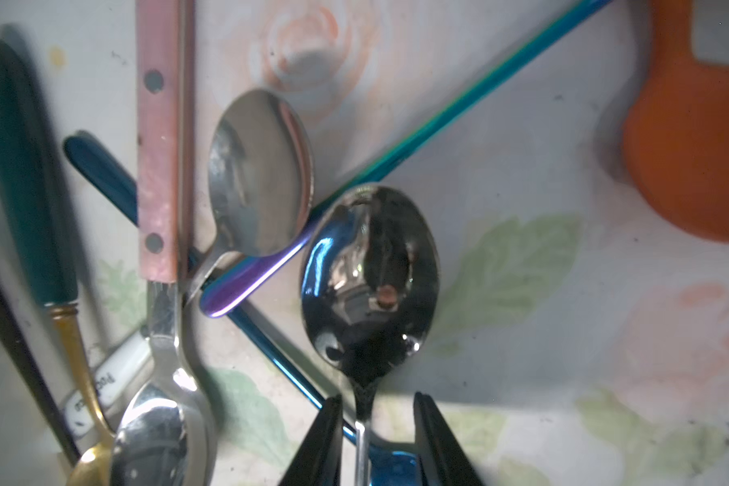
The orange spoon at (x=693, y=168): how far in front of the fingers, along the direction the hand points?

0.017 m.

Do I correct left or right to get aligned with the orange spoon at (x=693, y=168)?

Right.

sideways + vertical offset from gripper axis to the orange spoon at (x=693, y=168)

Right 0.091 m; up 0.073 m.

